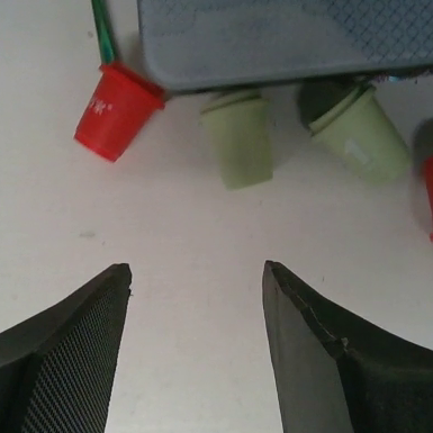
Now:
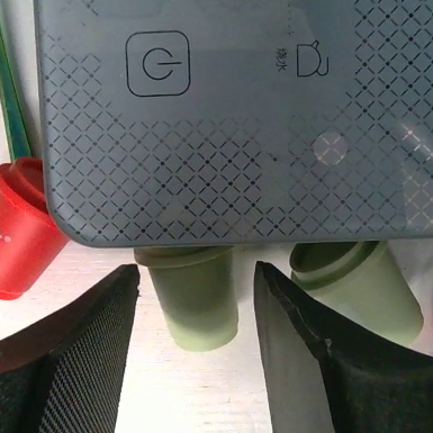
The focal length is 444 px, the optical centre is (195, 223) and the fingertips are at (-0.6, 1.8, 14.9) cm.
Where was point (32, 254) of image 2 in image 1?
[126, 120]
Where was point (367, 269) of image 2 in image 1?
[357, 109]
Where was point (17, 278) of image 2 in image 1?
[116, 142]
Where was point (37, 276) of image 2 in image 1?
[130, 141]
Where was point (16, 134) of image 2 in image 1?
[106, 50]
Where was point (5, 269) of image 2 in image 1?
[108, 133]
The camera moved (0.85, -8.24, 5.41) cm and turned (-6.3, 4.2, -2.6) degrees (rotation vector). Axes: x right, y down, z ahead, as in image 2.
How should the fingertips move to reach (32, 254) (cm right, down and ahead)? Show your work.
In image 1: (126, 120)
Lens distortion: small
Without the rotation = (126, 120) rotated by (6.3, -4.2, 2.6) degrees = (95, 61)
Disparity in y = 61 - 254 = -193 px
Pixels from centre = 61 - 223 = -162 px
Depth = (focal length × move down - pixels from centre × move ahead) / disparity = (444 × (-8.24) - (-162) × 5.41) / (-193) = (-3658.56 - (-876.42)) / (-193) = -2782.14 / (-193) = 14.4 cm
Right of the camera = (x - centre x) × depth / focal length = (32 - 195) × 14.4 / 444 = -5.3 cm
Down from the camera = (y - centre y) × depth / focal length = (254 - 223) × 14.4 / 444 = 1.0 cm
From the fingertips = (right, down, depth) - fingertips = (-5.3, 1.0, 14.4) - (-0.6, 1.8, 14.9) = (-4.7, -0.8, -0.5) cm
Would the fingertips close on that exact spot? maybe
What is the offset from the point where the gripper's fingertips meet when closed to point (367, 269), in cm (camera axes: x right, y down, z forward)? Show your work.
In image 1: (357, 109)
Lens distortion: small
Without the rotation = (357, 109) rotated by (6.3, -4.2, 2.6) degrees = (332, 66)
Disparity in y = 66 - 269 = -203 px
Pixels from centre = 66 - 223 = -157 px
Depth = (focal length × move down - pixels from centre × move ahead) / disparity = (444 × (-8.24) - (-157) × 5.41) / (-203) = (-3658.56 - (-849.37)) / (-203) = -2809.19 / (-203) = 13.8 cm
Right of the camera = (x - centre x) × depth / focal length = (367 - 195) × 13.8 / 444 = 5.3 cm
Down from the camera = (y - centre y) × depth / focal length = (269 - 223) × 13.8 / 444 = 1.4 cm
From the fingertips = (right, down, depth) - fingertips = (5.3, 1.4, 13.8) - (-0.6, 1.8, 14.9) = (5.9, -0.4, -1.1) cm
Would the fingertips close on that exact spot? no
